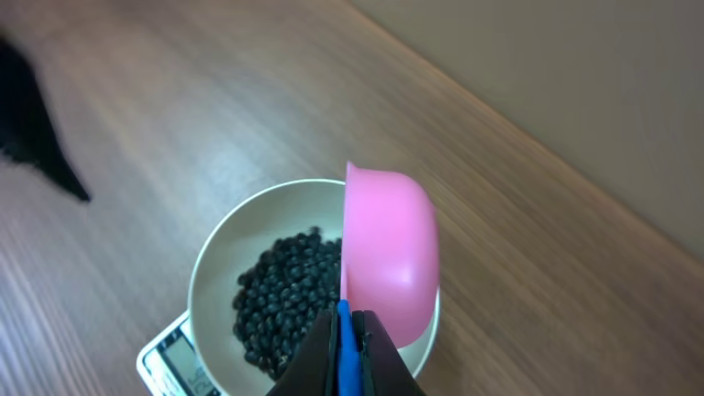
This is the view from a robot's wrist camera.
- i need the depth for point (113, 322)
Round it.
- 0.32 meters
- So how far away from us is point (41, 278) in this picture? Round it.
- 0.33 meters
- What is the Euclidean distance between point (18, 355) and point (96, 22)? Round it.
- 0.43 meters
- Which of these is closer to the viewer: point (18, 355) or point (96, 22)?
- Point (18, 355)
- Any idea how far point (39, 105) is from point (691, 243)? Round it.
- 0.55 meters
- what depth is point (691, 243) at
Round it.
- 0.38 meters
